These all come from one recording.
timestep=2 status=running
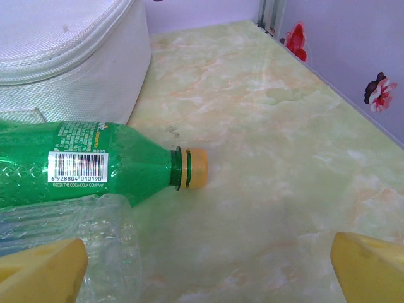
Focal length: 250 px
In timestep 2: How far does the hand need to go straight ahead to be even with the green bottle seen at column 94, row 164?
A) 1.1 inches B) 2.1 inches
B)

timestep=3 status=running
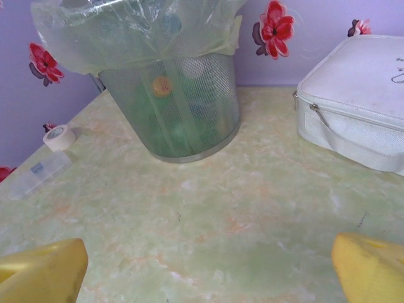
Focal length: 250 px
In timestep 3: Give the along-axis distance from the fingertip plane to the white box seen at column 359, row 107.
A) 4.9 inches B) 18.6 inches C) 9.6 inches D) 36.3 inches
C)

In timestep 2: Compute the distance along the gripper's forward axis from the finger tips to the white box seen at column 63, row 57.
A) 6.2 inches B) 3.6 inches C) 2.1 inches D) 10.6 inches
B)

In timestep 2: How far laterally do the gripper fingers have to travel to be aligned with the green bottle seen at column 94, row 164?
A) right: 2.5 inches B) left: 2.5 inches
B)

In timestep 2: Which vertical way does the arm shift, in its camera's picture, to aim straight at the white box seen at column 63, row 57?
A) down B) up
B)

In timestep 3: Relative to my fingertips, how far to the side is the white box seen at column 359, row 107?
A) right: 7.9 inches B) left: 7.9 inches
A)

